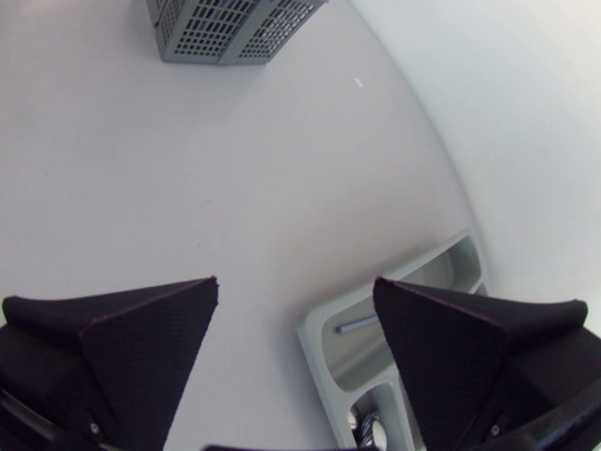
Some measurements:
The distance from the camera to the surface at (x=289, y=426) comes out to 20.0 centimetres.
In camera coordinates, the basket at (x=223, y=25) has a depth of 21.6 centimetres.
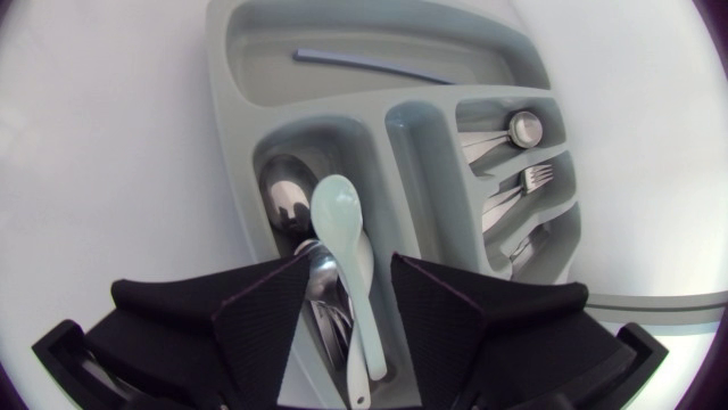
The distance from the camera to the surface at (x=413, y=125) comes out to 15.5 centimetres.
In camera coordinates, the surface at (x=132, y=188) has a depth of 10.1 centimetres.
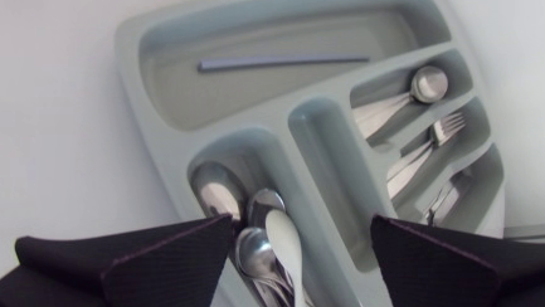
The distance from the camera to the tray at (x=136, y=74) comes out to 14.3 centimetres.
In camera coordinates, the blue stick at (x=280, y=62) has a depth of 22.4 centimetres.
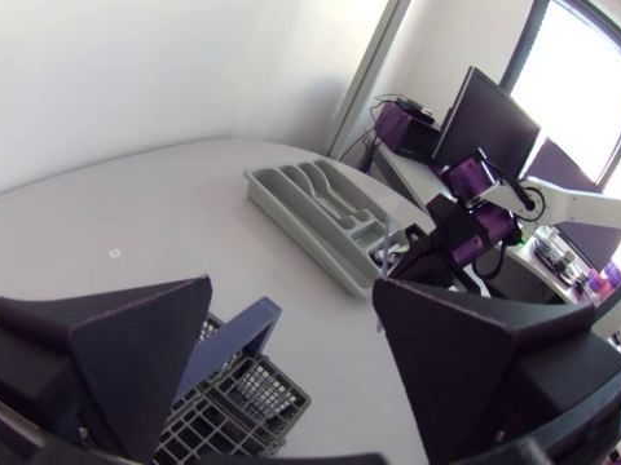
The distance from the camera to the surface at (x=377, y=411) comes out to 36.5 centimetres.
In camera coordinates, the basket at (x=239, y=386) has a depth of 22.2 centimetres.
